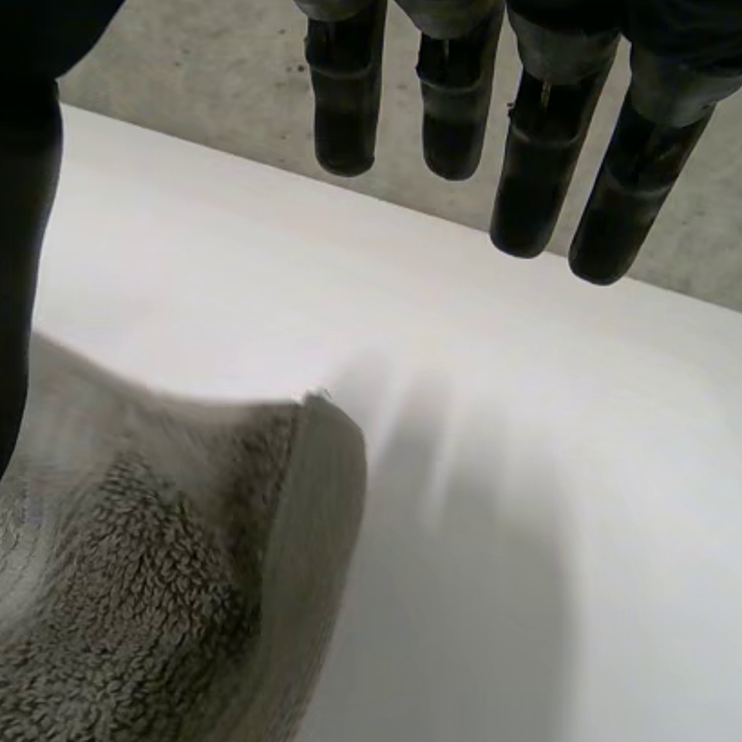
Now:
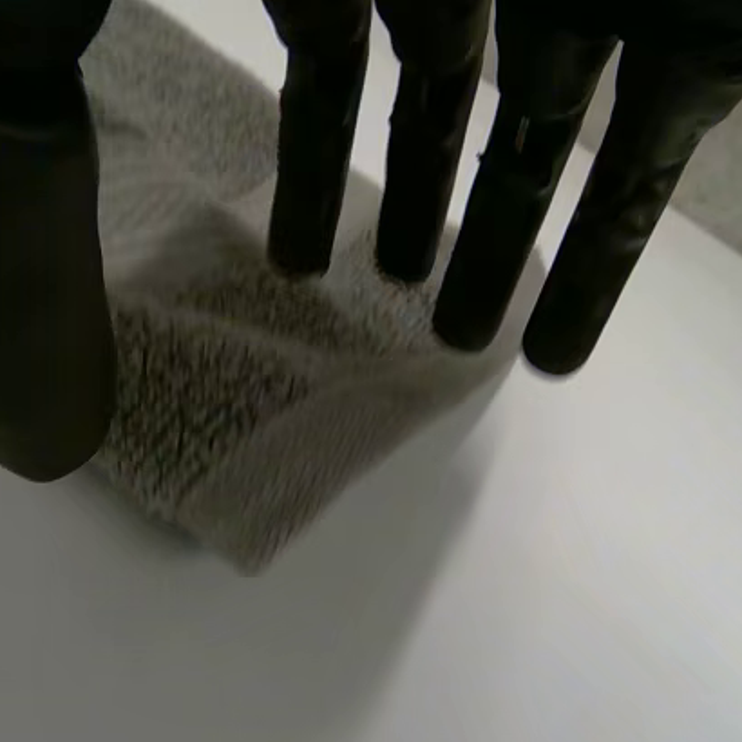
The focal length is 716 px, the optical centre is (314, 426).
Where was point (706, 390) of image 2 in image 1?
[692, 506]
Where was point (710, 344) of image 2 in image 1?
[681, 431]
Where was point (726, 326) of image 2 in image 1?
[694, 397]
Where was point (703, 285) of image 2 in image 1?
[653, 350]
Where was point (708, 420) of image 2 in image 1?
[706, 558]
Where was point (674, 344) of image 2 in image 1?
[636, 451]
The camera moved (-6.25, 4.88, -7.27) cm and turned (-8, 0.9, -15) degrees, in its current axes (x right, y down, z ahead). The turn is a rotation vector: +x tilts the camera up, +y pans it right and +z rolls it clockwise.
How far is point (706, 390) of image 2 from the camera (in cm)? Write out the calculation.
Match in image 1: (692, 506)
Lens distortion: small
Without the rotation = (692, 506) rotated by (8, -0.9, 15) degrees = (652, 498)
Disparity in y = 498 − 390 = 108 px
Pixels from centre = 498 − 426 = 72 px
Depth = (focal length × move down − pixels from centre × move ahead) ÷ disparity = (716 × 4.88 − 72 × (-7.27)) ÷ 108 = (3494.08 − (-523.44)) ÷ 108 = 4017.52 ÷ 108 = 37.2 cm
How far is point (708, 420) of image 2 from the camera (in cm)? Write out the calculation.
Match in image 1: (706, 558)
Lens distortion: small
Without the rotation = (706, 558) rotated by (8, -0.9, 15) degrees = (649, 549)
Disparity in y = 549 − 420 = 129 px
Pixels from centre = 549 − 426 = 123 px
Depth = (focal length × move down − pixels from centre × move ahead) ÷ disparity = (716 × 4.88 − 123 × (-7.27)) ÷ 129 = (3494.08 − (-894.21)) ÷ 129 = 4388.29 ÷ 129 = 34.0 cm
